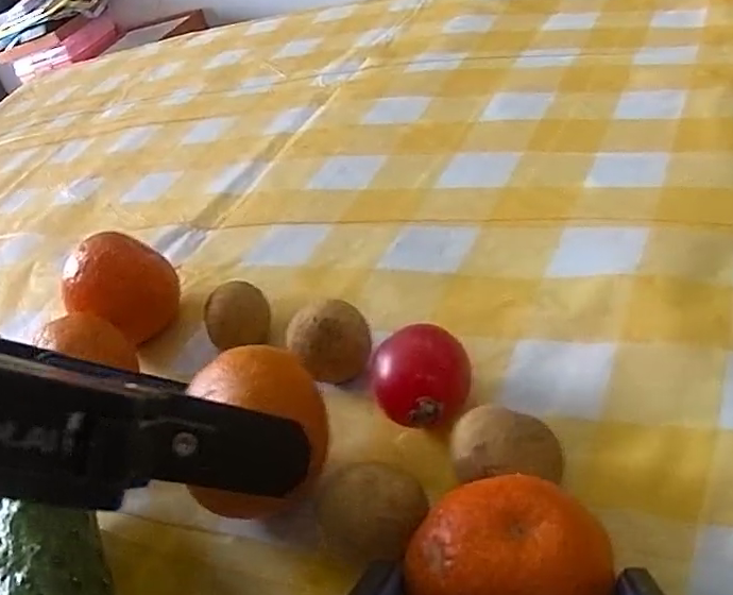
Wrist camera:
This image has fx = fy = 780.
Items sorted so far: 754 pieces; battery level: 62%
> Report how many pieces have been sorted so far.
So far, 754 pieces have been sorted.
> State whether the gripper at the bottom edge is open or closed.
Open, around an orange fruit
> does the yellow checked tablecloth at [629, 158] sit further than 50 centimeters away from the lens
nope
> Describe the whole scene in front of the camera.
A table covered with a yellow and white checked cloth holds several orange citrus fruits, some small round brown fruits and a shiny red round item. A dark green, bumpy item is partly visible at the lower left, and a black mechanical arm or tool reaches in from the left. Some papers and a pink item sit in the background at the top left.
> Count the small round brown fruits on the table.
Four
